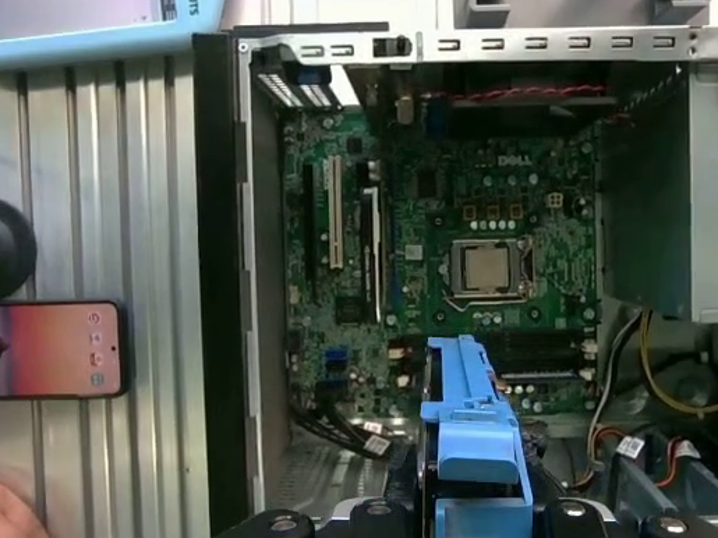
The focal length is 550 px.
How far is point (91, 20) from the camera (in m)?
0.411
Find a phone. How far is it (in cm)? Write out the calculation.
Location: (49, 349)
Edges: (57, 303), (57, 397)
Size in the image = 397 − 303 = 94 px
Actual size ≈ 7.6 cm
Distance from the camera = focal length × actual size / size in the image = 550 × 7.6 / 94 = 44.5 cm
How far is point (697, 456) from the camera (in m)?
0.378
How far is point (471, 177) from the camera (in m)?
0.433
